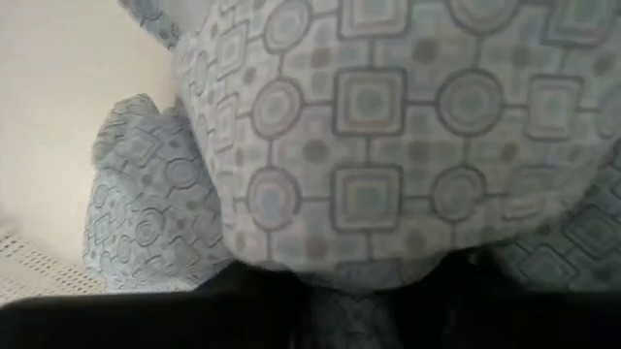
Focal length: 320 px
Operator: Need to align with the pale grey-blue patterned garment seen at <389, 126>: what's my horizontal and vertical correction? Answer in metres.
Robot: Right: 0.004 m, up: 0.043 m
